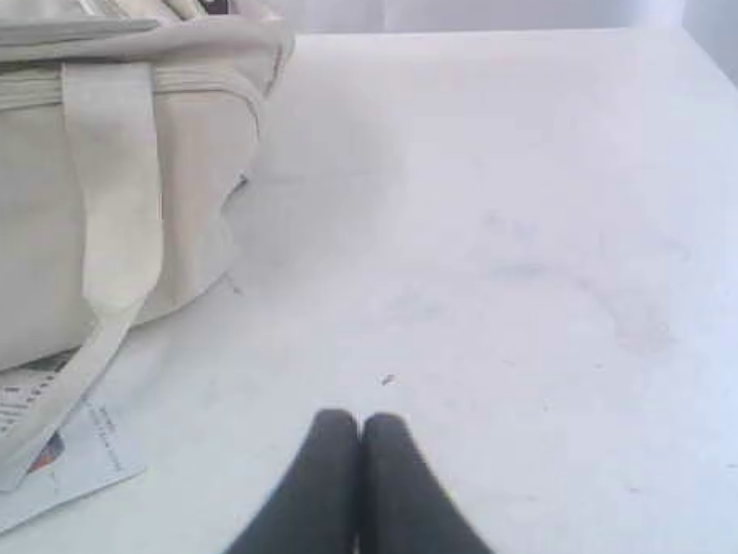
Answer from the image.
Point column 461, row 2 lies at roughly 75.4 centimetres from the camera.
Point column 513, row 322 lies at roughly 38.6 centimetres from the camera.
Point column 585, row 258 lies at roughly 42.7 centimetres from the camera.
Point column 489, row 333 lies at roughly 38.0 centimetres from the camera.
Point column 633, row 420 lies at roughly 33.4 centimetres from the camera.
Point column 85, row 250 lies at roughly 34.7 centimetres from the camera.
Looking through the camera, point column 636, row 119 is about 56.1 centimetres away.
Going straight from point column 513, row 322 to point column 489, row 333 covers 1.5 centimetres.
